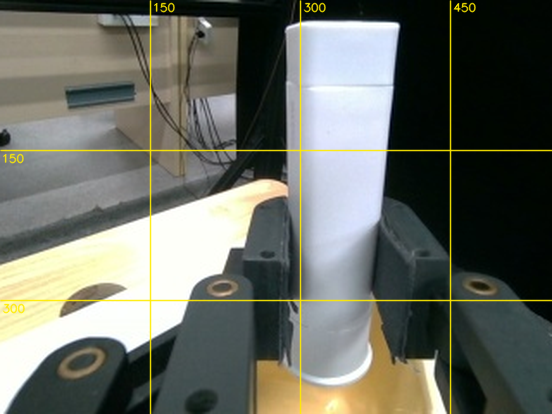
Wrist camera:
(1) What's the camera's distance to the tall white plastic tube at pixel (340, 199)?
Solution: 3.4 in
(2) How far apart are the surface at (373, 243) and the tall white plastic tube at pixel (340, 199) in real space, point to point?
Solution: 0.6 in
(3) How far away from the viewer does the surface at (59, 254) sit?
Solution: 12.7 in
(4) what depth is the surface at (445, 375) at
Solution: 2.7 in
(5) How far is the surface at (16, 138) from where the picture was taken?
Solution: 65.5 in
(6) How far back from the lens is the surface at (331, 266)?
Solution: 3.6 in
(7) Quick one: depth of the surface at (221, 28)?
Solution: 54.0 in
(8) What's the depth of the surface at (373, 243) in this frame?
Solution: 3.6 in
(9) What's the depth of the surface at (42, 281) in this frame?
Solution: 11.7 in
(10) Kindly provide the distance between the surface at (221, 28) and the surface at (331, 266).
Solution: 57.4 in
